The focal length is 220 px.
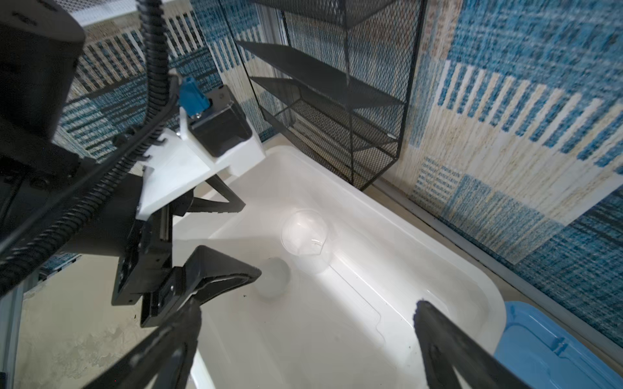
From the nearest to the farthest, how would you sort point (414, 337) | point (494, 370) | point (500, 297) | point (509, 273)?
point (494, 370) < point (500, 297) < point (414, 337) < point (509, 273)

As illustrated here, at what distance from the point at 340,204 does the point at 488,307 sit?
18.1cm

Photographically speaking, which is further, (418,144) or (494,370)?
(418,144)

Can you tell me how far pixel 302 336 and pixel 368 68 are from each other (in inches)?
17.30

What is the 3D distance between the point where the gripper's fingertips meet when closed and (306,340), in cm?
28.6

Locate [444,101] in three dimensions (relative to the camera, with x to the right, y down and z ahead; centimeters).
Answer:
(20.3, -12.5, 32.7)

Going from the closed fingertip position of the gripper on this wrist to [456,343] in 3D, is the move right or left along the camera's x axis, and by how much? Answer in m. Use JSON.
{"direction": "right", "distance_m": 0.049}

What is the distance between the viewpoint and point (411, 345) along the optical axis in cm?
31.1

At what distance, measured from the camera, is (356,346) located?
1.047 feet

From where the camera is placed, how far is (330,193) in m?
0.318

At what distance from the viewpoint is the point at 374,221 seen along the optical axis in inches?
10.56

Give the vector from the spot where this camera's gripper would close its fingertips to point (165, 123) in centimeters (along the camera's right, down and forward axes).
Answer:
(-8.0, -8.7, 3.1)

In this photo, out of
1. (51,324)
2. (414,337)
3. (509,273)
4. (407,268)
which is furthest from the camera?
(51,324)

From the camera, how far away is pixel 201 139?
0.130m

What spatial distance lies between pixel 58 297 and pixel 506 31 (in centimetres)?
82.7

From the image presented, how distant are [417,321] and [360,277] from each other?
0.977 ft

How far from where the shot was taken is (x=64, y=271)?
0.475m

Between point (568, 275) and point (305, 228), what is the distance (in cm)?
40.0

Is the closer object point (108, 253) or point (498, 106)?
point (108, 253)

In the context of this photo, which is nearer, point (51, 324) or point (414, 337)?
point (414, 337)

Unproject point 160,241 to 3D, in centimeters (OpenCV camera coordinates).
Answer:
(-9.3, 2.9, 13.8)

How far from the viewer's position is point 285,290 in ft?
1.239

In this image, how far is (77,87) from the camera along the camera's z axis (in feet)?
1.333

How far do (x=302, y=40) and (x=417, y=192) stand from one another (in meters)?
0.406

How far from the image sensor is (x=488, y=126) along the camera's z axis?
0.299 meters

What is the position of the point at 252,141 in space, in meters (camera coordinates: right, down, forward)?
(-0.036, -0.031, 0.143)

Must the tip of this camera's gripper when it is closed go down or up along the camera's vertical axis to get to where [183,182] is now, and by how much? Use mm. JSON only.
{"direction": "up", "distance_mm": 56}
